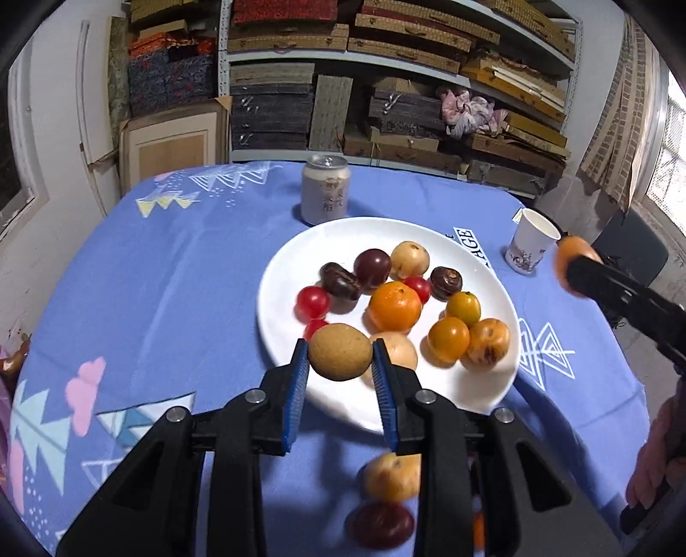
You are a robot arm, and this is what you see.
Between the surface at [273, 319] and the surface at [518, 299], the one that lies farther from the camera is the surface at [518, 299].
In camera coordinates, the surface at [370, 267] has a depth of 25.1 cm.
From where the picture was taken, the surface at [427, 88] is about 101.1 cm away.
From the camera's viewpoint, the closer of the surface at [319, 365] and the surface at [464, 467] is the surface at [464, 467].
